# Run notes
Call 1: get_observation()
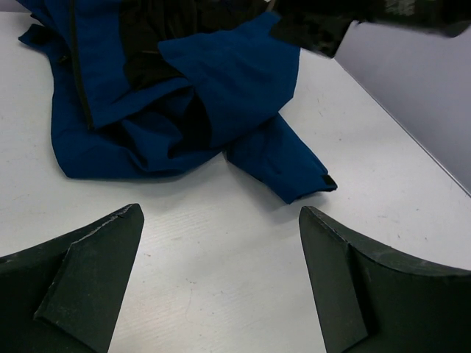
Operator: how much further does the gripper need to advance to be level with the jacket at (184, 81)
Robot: approx. 22.4 cm
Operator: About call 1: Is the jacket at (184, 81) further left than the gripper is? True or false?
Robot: true
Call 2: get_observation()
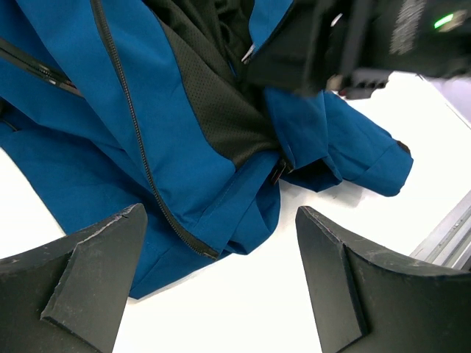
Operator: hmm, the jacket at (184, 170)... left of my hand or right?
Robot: left
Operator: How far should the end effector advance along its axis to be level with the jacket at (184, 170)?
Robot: approx. 6.7 cm
